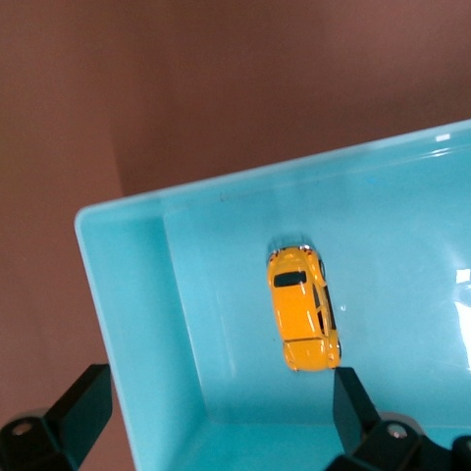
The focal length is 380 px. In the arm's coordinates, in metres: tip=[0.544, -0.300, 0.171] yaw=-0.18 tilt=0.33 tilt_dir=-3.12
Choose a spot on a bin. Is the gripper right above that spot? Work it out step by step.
Bin: at (121, 314)
Going straight down, the gripper lands at: (292, 281)
Gap right in the picture ≈ -0.123 m
Gap up in the picture ≈ -0.022 m
Picture right, in the arm's axes = (cos(yaw), sin(yaw)) = (cos(-0.18), sin(-0.18)) = (0.984, -0.179)
Picture up, in the arm's axes = (-sin(yaw), cos(yaw)) = (0.179, 0.984)
Move = gap right · picture right + gap up · picture up = -0.123 · (0.984, -0.179) + (-0.022) · (0.179, 0.984) = (-0.125, 0.000) m
Target = tip + move = (0.544, -0.300) + (-0.125, 0.000) = (0.419, -0.300) m
Distance to move = √((-0.125)² + 0.000²) = 0.125 m
Lined up (within 0.02 m)? 0.125 ≥ 0.02, so no
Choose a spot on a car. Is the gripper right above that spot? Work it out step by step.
Car: at (304, 308)
Going straight down, the gripper lands at: (292, 281)
Gap right in the picture ≈ 0.010 m
Gap up in the picture ≈ -0.022 m
Picture right, in the arm's axes = (cos(yaw), sin(yaw)) = (cos(-0.18), sin(-0.18)) = (0.984, -0.179)
Picture up, in the arm's axes = (-sin(yaw), cos(yaw)) = (0.179, 0.984)
Move = gap right · picture right + gap up · picture up = 0.010 · (0.984, -0.179) + (-0.022) · (0.179, 0.984) = (0.006, -0.023) m
Target = tip + move = (0.544, -0.300) + (0.006, -0.023) = (0.550, -0.323) m
Distance to move = √(0.006² + (-0.023)²) = 0.024 m
Lined up (within 0.02 m)? 0.024 ≥ 0.02, so no
